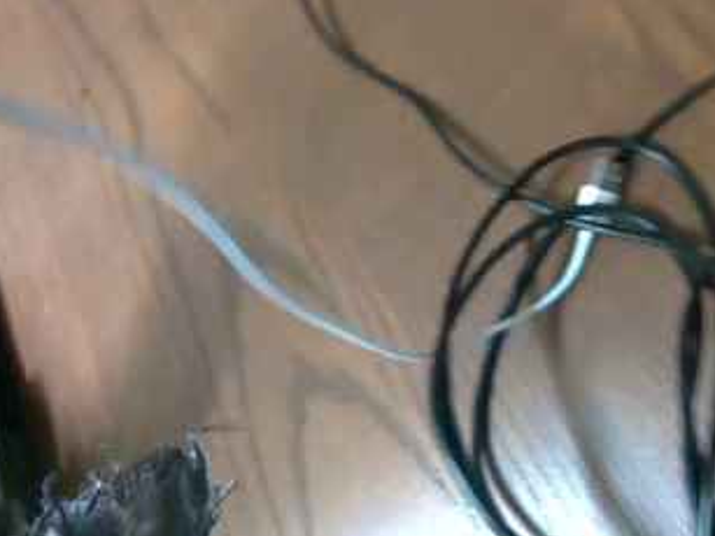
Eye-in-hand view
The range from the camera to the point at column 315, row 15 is 17 in.
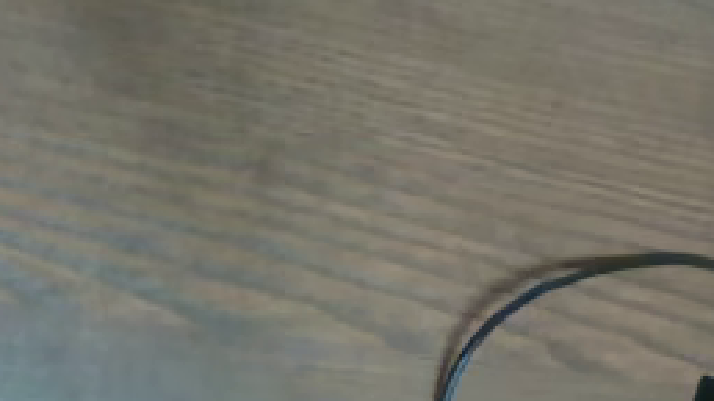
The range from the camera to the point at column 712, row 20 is 19 in.
